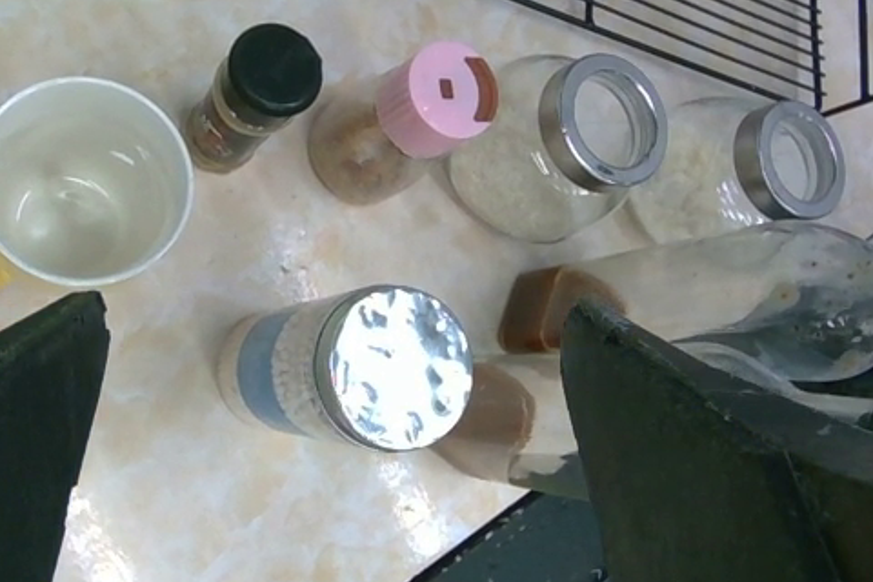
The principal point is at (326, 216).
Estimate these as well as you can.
<question>What is the position of the yellow-handled ceramic cup relative to the gripper's fingertip point, as x, y, z in mm with camera axes x forward, y right, z down?</question>
<answer>213, -114, -47</answer>
